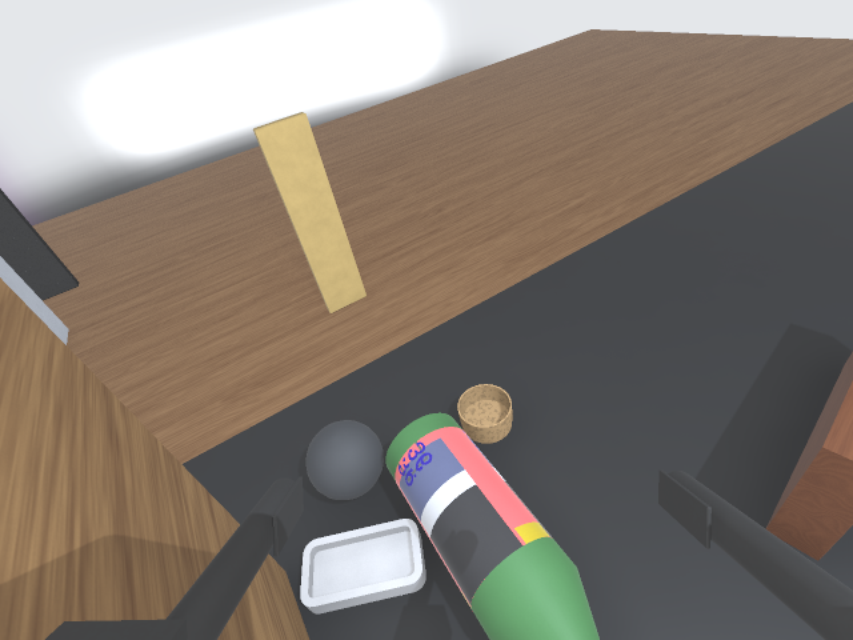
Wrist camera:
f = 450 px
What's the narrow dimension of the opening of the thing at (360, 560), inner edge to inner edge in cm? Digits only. 3.2
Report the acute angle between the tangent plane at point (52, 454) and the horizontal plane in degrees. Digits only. 90
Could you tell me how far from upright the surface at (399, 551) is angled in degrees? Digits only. 90
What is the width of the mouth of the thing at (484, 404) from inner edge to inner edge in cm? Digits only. 4.0
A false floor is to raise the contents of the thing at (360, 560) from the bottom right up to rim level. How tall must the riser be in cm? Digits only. 0.8
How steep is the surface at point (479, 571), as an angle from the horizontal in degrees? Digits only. 39
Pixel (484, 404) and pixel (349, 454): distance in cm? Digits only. 12.5
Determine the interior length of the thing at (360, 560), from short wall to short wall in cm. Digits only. 6.9
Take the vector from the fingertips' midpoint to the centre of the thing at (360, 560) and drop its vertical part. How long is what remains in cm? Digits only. 10.9
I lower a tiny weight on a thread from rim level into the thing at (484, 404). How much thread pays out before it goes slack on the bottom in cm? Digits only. 1.8
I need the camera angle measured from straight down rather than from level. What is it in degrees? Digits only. 50
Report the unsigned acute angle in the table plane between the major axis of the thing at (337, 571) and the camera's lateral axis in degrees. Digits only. 8
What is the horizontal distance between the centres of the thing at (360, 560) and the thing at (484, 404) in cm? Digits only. 14.0
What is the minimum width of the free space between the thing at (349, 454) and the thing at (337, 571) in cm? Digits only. 2.1
